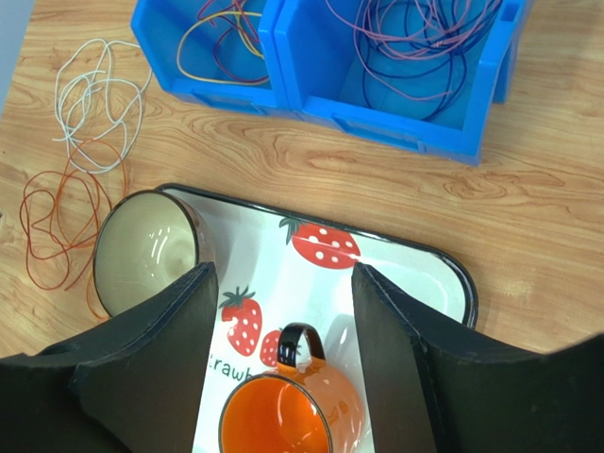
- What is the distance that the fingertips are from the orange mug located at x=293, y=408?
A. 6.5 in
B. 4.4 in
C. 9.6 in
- C.
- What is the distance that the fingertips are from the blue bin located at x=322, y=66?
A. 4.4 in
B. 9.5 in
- B.
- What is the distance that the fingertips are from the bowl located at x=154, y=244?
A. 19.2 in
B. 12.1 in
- B.
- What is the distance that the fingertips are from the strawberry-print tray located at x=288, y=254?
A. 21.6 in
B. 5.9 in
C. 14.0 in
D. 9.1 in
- D.
